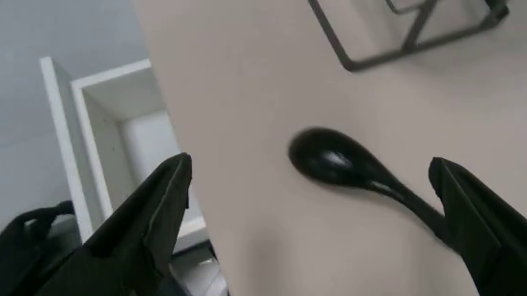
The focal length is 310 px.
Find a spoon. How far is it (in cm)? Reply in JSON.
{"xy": [327, 155], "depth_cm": 19.3}
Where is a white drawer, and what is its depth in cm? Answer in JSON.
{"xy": [113, 128], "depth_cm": 60.5}
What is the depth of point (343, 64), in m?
0.224
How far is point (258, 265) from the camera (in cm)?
17.5
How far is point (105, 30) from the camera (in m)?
1.036
